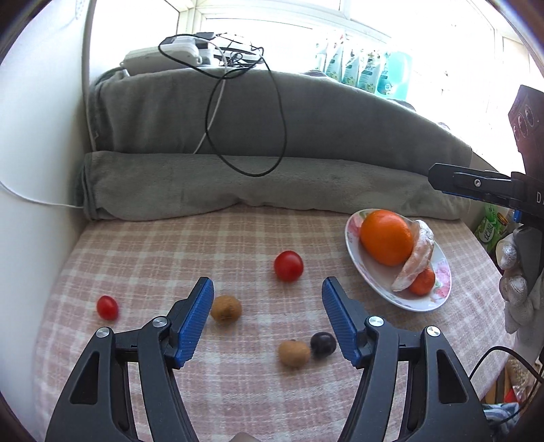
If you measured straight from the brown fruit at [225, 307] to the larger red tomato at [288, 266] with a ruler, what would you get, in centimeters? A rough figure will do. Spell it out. Eight centimetres
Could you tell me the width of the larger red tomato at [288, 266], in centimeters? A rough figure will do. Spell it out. Three centimetres
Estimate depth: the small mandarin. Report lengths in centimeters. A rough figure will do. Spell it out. Twenty centimetres
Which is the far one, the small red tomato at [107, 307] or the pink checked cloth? The pink checked cloth
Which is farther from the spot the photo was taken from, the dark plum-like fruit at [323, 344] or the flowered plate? The flowered plate
